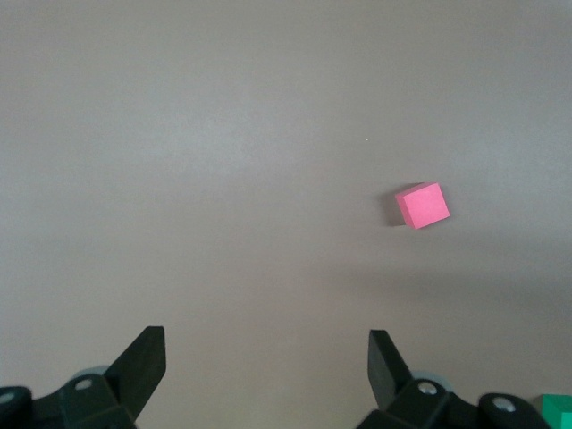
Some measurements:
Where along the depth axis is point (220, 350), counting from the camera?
Roughly 27.0in from the viewpoint.
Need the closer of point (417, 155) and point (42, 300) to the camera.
Point (417, 155) is closer.
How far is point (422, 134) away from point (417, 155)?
Around 1.5in.
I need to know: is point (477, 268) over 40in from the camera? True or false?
false
